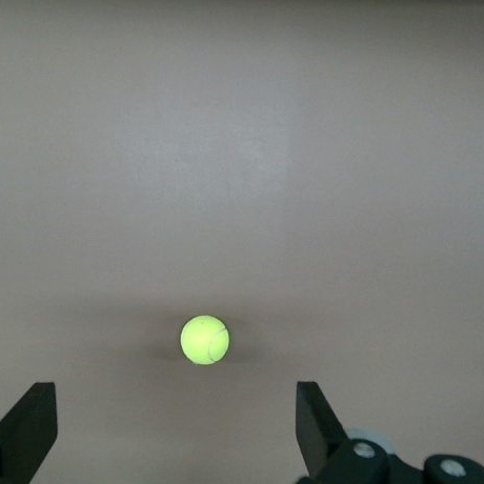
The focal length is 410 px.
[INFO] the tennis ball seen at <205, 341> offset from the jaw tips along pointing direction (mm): 354
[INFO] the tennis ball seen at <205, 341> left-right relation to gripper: right
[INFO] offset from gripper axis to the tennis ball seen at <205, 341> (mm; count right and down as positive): [13, 105]
